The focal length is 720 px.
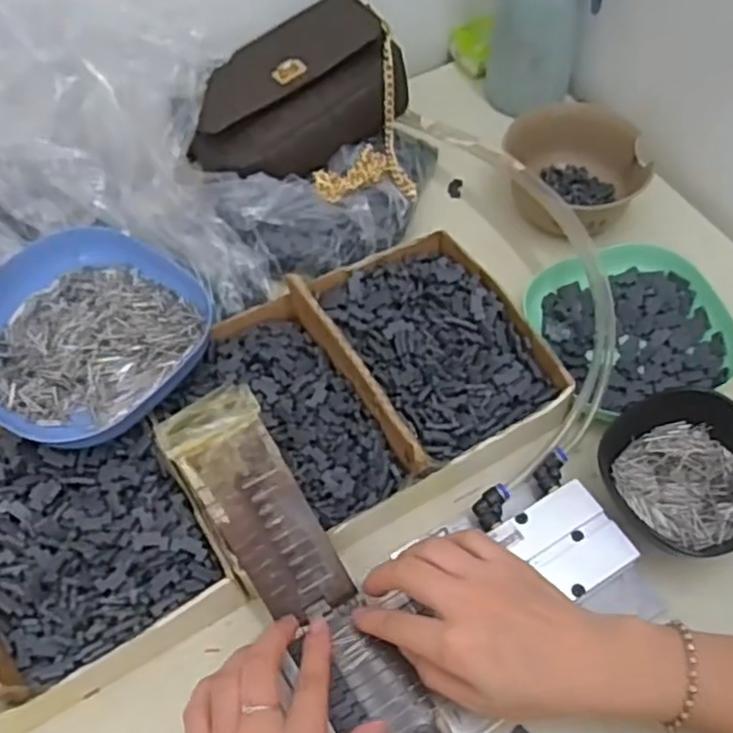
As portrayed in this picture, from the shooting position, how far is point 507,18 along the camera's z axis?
2.074 ft

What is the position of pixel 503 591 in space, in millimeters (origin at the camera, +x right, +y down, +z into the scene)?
(70, 115, 342)

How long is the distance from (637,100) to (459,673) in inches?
21.63

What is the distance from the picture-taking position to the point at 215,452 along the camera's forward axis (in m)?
0.399

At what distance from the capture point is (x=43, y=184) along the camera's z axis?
1.735 ft

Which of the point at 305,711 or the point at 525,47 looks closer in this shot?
the point at 305,711

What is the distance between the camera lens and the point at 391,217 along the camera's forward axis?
0.564 m

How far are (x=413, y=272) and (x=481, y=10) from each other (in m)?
0.315

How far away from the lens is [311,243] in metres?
0.557

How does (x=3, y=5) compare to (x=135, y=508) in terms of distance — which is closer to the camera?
(x=135, y=508)

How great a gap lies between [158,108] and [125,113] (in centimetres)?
2.1

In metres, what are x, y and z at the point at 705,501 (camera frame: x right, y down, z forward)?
(0.211, 0.085, 0.416)

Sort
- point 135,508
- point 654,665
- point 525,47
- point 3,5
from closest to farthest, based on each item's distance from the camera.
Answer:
point 654,665 < point 135,508 < point 3,5 < point 525,47

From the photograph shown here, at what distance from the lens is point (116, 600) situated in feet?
1.299

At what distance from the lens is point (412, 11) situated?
26.84 inches

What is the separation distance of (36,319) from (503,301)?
299 millimetres

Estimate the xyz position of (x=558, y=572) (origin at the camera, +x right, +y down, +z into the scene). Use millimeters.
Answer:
(113, 122, 392)

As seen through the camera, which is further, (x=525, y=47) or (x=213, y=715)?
(x=525, y=47)

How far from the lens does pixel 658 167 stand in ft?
2.217

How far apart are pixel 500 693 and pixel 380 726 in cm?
6.7

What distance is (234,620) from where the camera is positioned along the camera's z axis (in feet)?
1.376

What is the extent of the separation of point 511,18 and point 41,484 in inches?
19.75

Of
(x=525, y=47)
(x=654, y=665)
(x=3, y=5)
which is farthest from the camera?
(x=525, y=47)
